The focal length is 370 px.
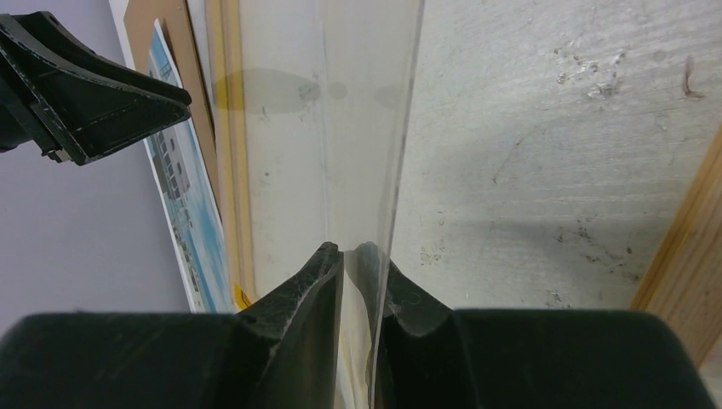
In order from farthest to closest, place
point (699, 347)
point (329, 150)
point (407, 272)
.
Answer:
point (329, 150)
point (407, 272)
point (699, 347)

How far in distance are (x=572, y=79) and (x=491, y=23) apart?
0.122ft

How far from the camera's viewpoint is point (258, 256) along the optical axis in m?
0.373

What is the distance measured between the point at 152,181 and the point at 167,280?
8.08 inches

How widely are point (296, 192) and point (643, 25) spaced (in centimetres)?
22.3

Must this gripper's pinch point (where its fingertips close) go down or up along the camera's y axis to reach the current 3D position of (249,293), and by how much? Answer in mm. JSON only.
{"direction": "down", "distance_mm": 79}

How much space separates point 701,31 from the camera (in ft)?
0.309

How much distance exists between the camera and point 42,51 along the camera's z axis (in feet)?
0.796

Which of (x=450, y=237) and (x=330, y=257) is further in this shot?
(x=450, y=237)

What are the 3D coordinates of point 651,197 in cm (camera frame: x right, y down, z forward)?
(8.8, -0.2, 11.0)

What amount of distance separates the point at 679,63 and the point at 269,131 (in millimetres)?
251

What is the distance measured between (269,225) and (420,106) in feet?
0.682

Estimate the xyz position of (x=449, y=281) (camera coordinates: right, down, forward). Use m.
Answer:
(0.045, 0.038, 0.181)

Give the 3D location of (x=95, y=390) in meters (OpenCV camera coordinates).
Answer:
(-0.021, 0.015, 0.029)

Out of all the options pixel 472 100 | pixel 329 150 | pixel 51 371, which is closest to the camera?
pixel 51 371

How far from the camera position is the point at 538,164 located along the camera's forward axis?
0.441 ft

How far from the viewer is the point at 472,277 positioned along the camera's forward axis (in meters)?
0.169

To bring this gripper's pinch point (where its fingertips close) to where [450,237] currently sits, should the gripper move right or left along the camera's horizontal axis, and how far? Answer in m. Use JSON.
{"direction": "right", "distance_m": 0.047}

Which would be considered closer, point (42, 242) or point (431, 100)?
point (431, 100)

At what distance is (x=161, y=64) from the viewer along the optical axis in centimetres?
47.0

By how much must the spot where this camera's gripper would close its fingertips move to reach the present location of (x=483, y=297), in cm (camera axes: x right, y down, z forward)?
(6.0, 2.4, 1.8)

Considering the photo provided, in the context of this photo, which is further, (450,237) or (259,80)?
(259,80)

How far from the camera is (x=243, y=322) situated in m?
0.038

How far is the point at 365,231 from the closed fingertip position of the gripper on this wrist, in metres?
0.075

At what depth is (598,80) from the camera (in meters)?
0.114

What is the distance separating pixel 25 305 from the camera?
0.619 meters

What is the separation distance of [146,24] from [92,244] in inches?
16.61
